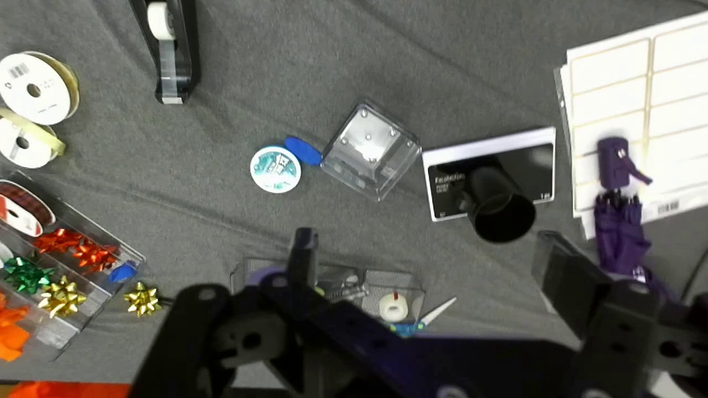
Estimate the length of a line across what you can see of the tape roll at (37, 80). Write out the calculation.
True span ≈ 10.0 cm
Edge pixels: (39, 52), (39, 123)
Span in the image = 123 − 52 = 71 px
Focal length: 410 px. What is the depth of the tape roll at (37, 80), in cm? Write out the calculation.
Depth = focal length × true span ÷ span in the image = 410 × 10.0 ÷ 71 = 57.7 cm
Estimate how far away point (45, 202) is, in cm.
67.8
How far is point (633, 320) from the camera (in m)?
0.094
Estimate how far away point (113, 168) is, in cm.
64.9
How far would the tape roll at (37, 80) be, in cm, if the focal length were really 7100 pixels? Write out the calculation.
Depth = focal length × true span ÷ span in the image = 7100 × 10.0 ÷ 71 = 1000.0 cm
